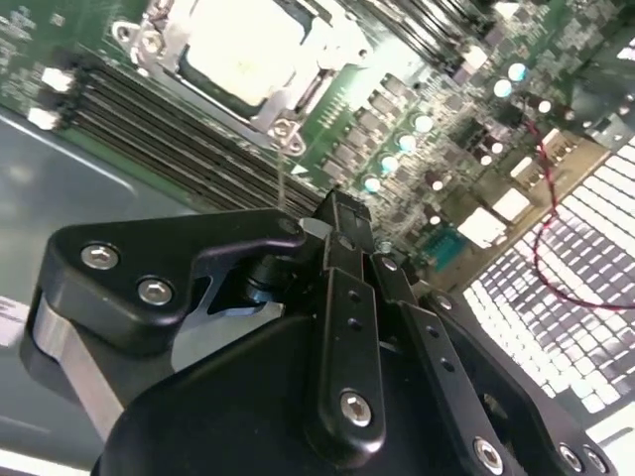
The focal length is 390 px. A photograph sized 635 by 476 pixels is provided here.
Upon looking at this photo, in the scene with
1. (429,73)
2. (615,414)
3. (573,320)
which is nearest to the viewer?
(615,414)

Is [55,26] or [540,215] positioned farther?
[540,215]

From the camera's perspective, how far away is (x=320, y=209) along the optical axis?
0.164 metres

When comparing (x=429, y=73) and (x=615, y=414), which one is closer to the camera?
(x=615, y=414)

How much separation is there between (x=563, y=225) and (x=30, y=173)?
264 millimetres

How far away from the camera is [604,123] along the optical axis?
18.9 cm

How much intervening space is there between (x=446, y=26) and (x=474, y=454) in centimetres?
18.1

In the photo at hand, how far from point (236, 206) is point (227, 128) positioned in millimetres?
45

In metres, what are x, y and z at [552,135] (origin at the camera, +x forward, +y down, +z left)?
(0.201, -0.052, -0.122)

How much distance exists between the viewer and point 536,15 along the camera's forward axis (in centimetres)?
18.5

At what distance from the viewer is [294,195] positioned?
0.735 ft

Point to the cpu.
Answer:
[243, 51]

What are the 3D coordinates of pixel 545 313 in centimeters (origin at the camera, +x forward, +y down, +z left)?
(17.5, 3.5, -10.3)

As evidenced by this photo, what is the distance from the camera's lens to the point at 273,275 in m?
0.111

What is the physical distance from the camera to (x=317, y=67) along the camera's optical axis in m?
0.186

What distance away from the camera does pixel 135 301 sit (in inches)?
2.69

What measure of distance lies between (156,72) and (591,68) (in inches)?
8.43

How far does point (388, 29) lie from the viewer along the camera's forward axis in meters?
0.183
